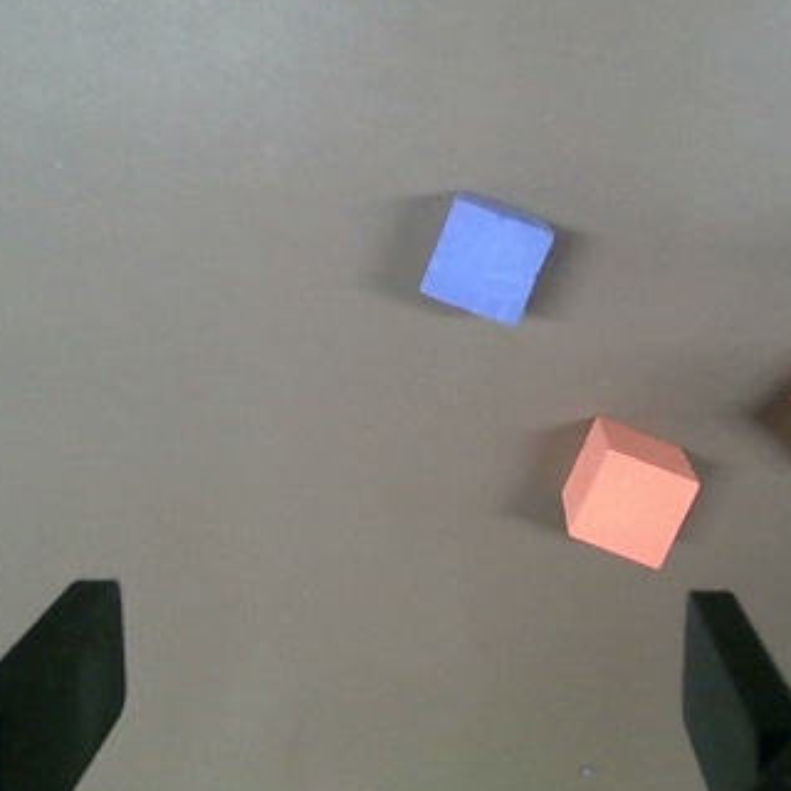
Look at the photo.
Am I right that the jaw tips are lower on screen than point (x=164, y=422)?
Yes.

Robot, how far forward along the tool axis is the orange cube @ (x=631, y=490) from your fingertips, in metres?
~0.394 m.

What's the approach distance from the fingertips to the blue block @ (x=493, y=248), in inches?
~15.1 in.

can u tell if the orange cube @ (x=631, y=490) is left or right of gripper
Right.

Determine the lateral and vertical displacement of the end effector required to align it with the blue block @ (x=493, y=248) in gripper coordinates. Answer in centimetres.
2.5 cm to the right, then 4.5 cm up.

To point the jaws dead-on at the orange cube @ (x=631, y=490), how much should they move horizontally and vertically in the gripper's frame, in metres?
0.108 m to the right, then 0.098 m down.

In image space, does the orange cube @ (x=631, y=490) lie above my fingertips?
Yes.

